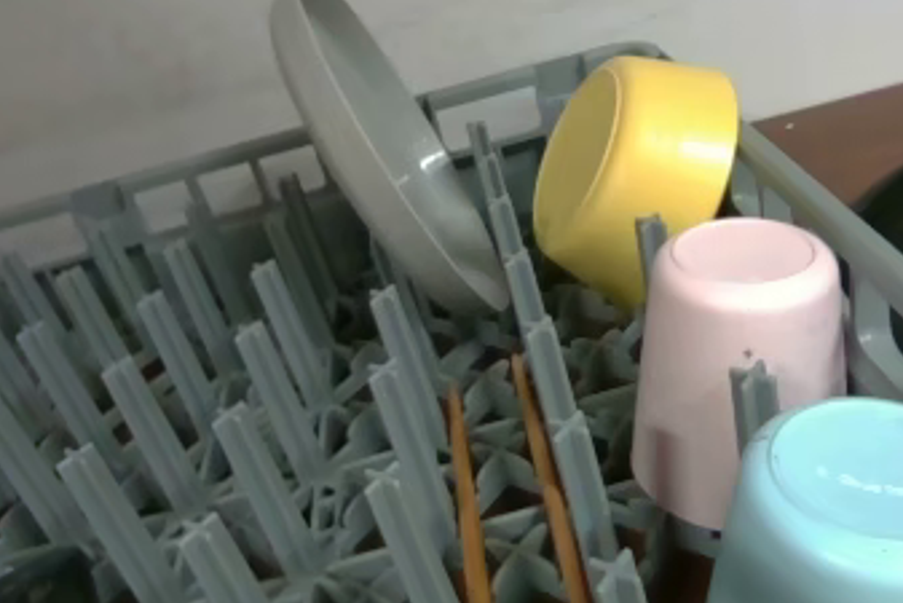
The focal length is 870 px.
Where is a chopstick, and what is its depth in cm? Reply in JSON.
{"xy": [572, 588], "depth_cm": 28.2}
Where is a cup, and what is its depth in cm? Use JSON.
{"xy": [869, 486], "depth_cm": 18.1}
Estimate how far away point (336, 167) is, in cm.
33.1
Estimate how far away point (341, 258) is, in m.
0.51
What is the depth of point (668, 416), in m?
0.28
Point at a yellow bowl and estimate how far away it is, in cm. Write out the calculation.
Location: (639, 159)
Endpoints: (580, 281), (688, 65)
Size in pixels = sqrt((688 - 580)^2 + (281 - 65)^2) = 241 px
Physical size ≈ 10.7 cm
Distance = focal length * physical size / size in pixels = 870 * 10.7 / 241 = 38.6 cm
